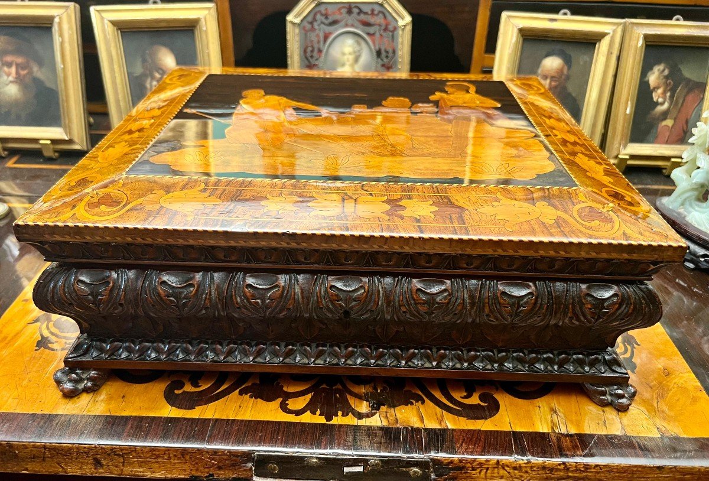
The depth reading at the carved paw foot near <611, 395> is 55.8 cm.
